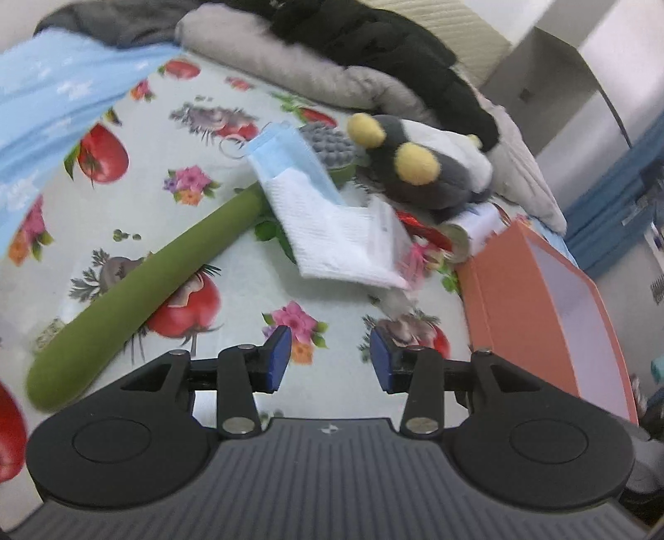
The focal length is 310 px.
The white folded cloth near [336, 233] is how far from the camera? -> Approximately 0.298m
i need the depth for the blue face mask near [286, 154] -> Approximately 0.324m
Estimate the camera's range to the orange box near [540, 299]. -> Approximately 0.287m
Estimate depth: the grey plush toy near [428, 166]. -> Approximately 0.361m
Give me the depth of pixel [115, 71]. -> Approximately 0.334m
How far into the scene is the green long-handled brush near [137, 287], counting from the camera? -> Approximately 0.189m
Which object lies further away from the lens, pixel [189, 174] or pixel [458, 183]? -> Pixel [458, 183]
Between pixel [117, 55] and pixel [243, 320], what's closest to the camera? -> Pixel [243, 320]
